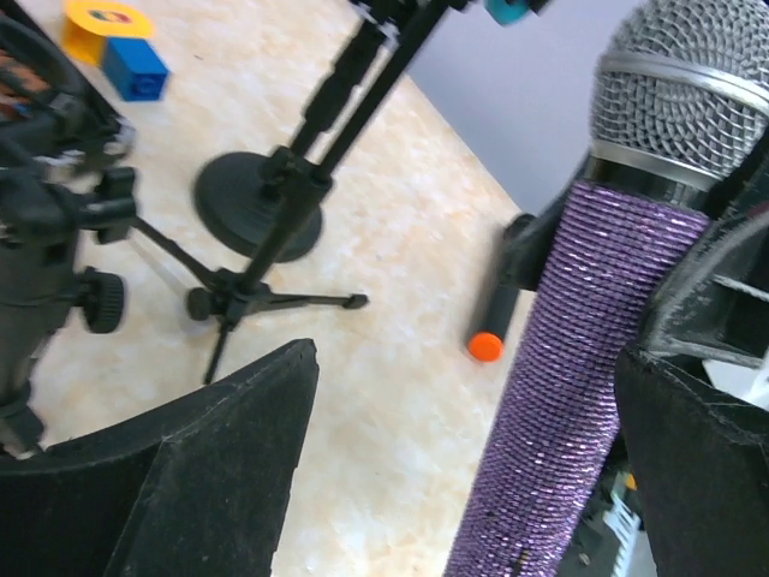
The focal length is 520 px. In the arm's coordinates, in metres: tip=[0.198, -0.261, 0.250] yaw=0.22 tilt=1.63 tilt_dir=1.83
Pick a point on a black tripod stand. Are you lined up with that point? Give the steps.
Black tripod stand: at (284, 239)
Going straight down, the gripper lands at: (204, 563)
Error right in the picture ≈ -0.036 m, ignoring height (the point only appears right of the landing spot because of the viewpoint)
Error up in the picture ≈ 0.144 m
Picture right, in the arm's axes = (cos(yaw), sin(yaw)) = (cos(0.22), sin(0.22)) = (0.976, 0.218)
Picture up, in the arm's axes = (-sin(yaw), cos(yaw)) = (-0.218, 0.976)
Move = error right × picture right + error up × picture up = -0.036 × (0.976, 0.218) + 0.144 × (-0.218, 0.976) = (-0.067, 0.133) m
Goal = tip + move = (0.198, -0.261) + (-0.067, 0.133) = (0.131, -0.128) m
Length of the move = √((-0.067)² + 0.133²) = 0.149 m
Lined up (within 0.02 m)? 0.149 ≥ 0.02, so no
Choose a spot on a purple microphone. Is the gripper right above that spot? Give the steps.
Purple microphone: at (693, 60)
Going straight down, the gripper lands at: (204, 563)
Error right in the picture ≈ 0.007 m
Error up in the picture ≈ 0.041 m
Picture right, in the arm's axes = (cos(yaw), sin(yaw)) = (cos(0.22), sin(0.22)) = (0.976, 0.218)
Picture up, in the arm's axes = (-sin(yaw), cos(yaw)) = (-0.218, 0.976)
Move = error right × picture right + error up × picture up = 0.007 × (0.976, 0.218) + 0.041 × (-0.218, 0.976) = (-0.002, 0.042) m
Goal = tip + move = (0.198, -0.261) + (-0.002, 0.042) = (0.196, -0.219) m
Length of the move = √((-0.002)² + 0.042²) = 0.042 m
Lined up (within 0.02 m)? 0.042 ≥ 0.02, so no
